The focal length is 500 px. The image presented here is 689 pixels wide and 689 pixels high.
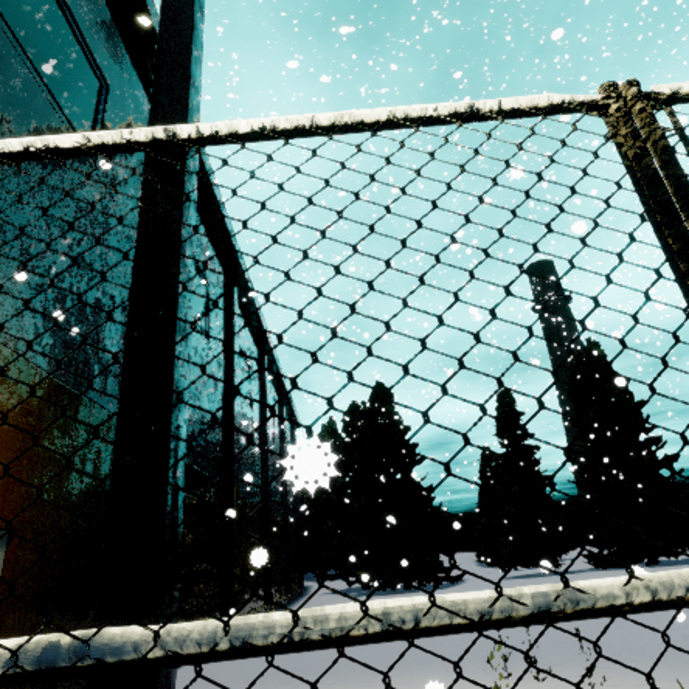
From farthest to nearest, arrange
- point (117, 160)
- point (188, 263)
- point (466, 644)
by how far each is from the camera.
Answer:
point (117, 160) → point (466, 644) → point (188, 263)

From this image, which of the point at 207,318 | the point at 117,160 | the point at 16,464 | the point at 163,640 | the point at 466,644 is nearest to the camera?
the point at 163,640

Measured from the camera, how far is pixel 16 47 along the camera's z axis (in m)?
8.30

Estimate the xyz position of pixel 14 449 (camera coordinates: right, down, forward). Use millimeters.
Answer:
(-5025, 1572, 7627)

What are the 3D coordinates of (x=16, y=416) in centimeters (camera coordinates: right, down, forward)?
(-507, 109, 771)

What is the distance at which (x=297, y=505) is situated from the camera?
48964mm

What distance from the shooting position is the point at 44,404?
8.47 meters

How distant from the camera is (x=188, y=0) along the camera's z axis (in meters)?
2.48

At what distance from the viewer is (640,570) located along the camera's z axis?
189 inches

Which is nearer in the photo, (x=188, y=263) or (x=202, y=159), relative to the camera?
(x=188, y=263)

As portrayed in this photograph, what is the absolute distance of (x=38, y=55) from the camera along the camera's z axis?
921cm

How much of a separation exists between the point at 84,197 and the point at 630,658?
12.8 m

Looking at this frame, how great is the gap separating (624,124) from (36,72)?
1064 centimetres

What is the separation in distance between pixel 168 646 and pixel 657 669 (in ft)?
26.9

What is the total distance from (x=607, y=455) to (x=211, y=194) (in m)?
27.8

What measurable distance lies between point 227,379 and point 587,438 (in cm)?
2399

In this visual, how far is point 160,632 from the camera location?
1.16 metres

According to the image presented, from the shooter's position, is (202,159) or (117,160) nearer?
(117,160)

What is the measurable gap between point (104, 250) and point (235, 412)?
1187 centimetres

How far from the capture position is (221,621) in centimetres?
115

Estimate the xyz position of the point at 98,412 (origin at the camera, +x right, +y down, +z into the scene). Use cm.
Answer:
(-512, 137, 1039)

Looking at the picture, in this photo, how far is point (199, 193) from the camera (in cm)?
1902

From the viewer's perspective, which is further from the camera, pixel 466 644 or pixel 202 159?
pixel 202 159
